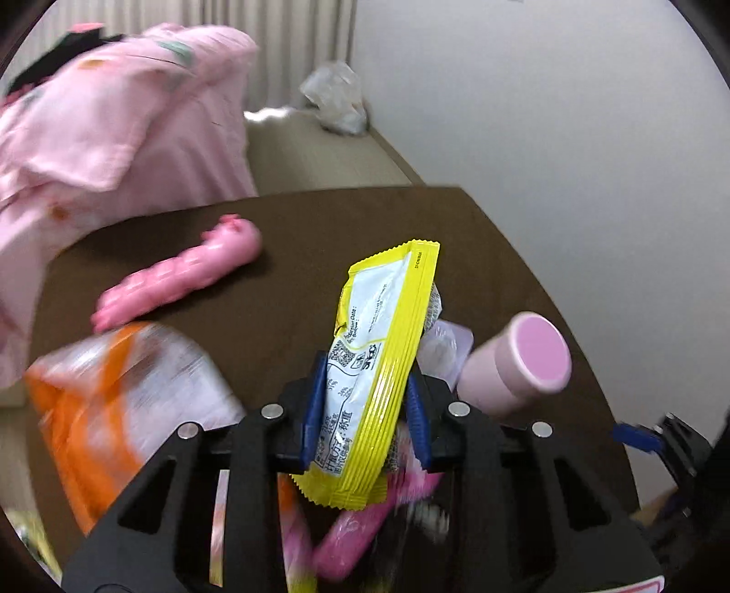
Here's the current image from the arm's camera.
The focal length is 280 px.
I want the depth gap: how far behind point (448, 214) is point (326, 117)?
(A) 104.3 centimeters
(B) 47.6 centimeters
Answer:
(A) 104.3 centimeters
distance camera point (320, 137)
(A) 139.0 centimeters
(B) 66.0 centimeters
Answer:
(A) 139.0 centimeters
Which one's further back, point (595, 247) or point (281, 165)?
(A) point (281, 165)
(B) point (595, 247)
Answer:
(A) point (281, 165)
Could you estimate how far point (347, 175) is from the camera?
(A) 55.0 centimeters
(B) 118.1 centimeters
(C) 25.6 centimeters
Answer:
(B) 118.1 centimeters
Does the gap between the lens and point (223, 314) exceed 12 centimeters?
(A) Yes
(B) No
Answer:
(A) Yes
